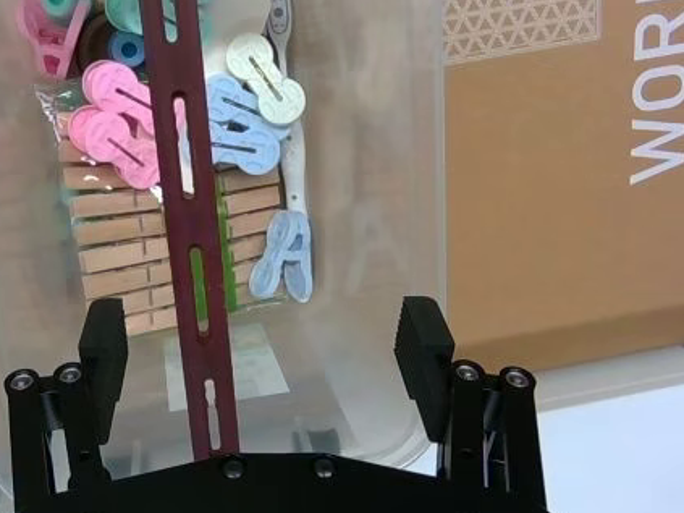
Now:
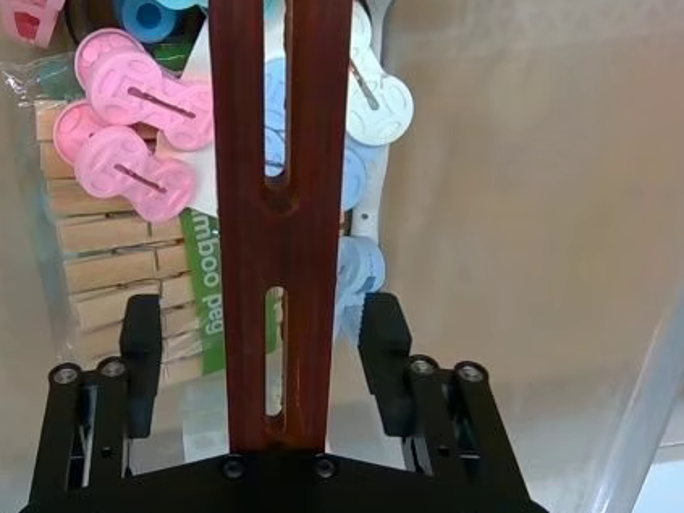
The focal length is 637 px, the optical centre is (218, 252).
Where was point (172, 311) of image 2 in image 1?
[153, 265]
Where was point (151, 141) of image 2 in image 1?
[132, 127]
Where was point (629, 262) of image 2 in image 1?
[507, 235]
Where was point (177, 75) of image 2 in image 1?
[148, 85]
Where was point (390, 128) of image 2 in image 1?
[291, 112]
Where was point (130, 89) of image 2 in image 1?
[117, 89]
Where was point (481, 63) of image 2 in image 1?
[360, 83]
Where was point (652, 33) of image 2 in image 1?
[475, 57]
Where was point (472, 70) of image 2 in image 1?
[356, 88]
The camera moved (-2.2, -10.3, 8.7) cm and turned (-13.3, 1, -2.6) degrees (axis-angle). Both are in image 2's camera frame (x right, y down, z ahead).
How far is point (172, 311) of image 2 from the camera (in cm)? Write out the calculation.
In image 1: (153, 265)
Lens distortion: small
Corrected for the turn = (153, 265) rotated by (13.3, -1, 2.6) degrees = (143, 112)
Shift in y = 112 - 311 = -199 px
Pixels from centre = 112 - 252 = -140 px
Depth = (focal length * move down - pixels from centre * move ahead) / shift = (637 * (-10.3) - (-140) * 8.7) / (-199) = (-6561.1 - (-1218)) / (-199) = -5343.1 / (-199) = 26.8 cm
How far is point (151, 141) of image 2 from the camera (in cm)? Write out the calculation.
In image 1: (132, 127)
Lens distortion: small
Corrected for the turn = (132, 127) rotated by (13.3, -1, 2.6) degrees = (123, -42)
Shift in y = -42 - 141 = -183 px
Pixels from centre = -42 - 252 = -294 px
Depth = (focal length * move down - pixels from centre * move ahead) / shift = (637 * (-10.3) - (-294) * 8.7) / (-183) = (-6561.1 - (-2557.8)) / (-183) = -4003.3 / (-183) = 21.9 cm
